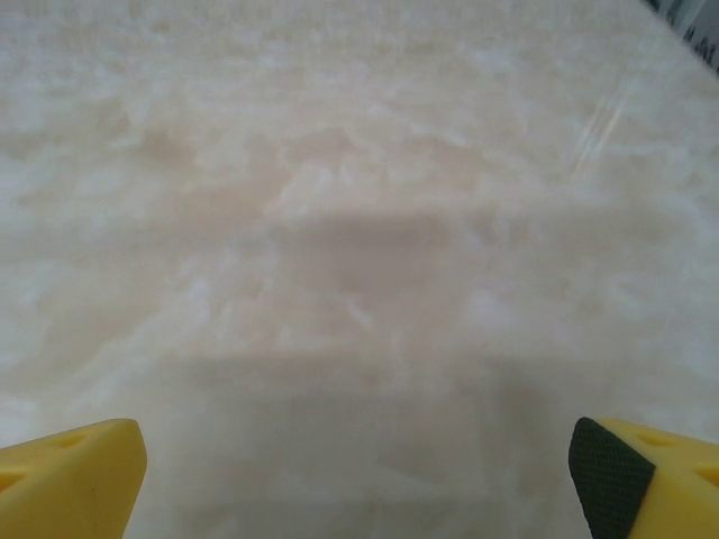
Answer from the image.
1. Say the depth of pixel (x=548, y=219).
approx. 20.7 centimeters
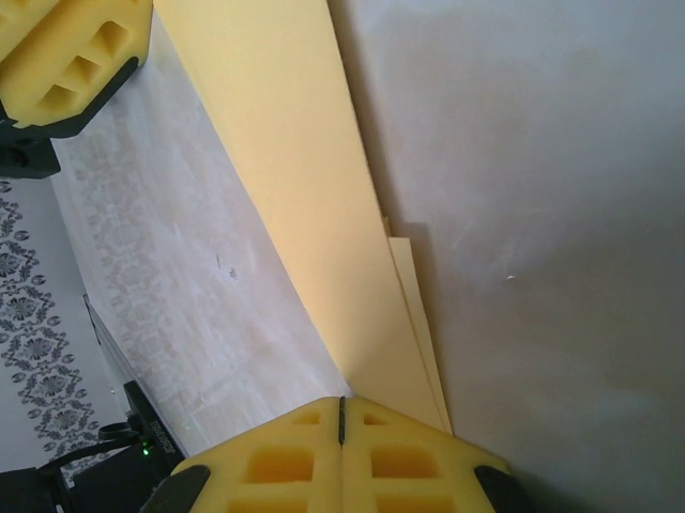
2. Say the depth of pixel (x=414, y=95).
approx. 5.7 centimeters
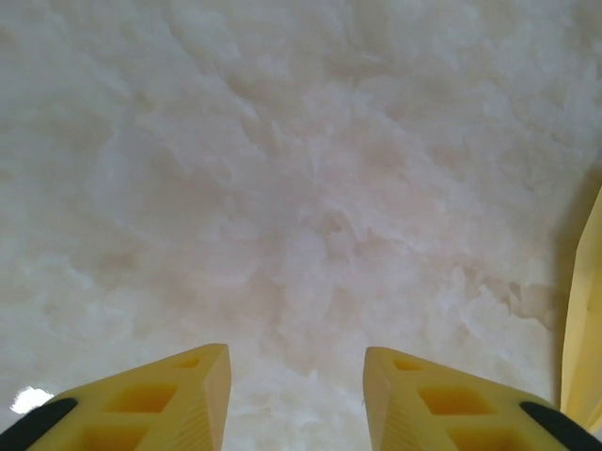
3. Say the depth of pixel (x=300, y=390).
approx. 20.2 centimeters
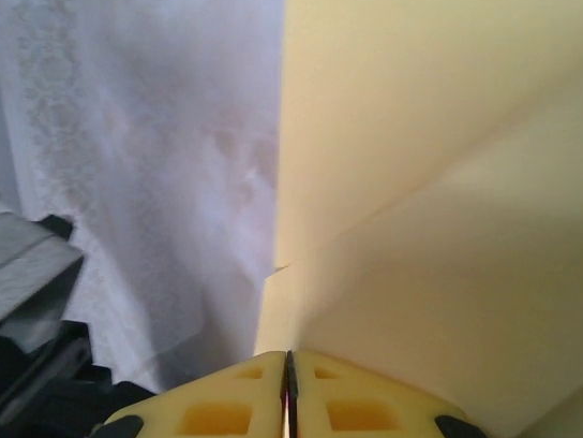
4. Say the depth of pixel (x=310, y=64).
approx. 8.0 centimeters
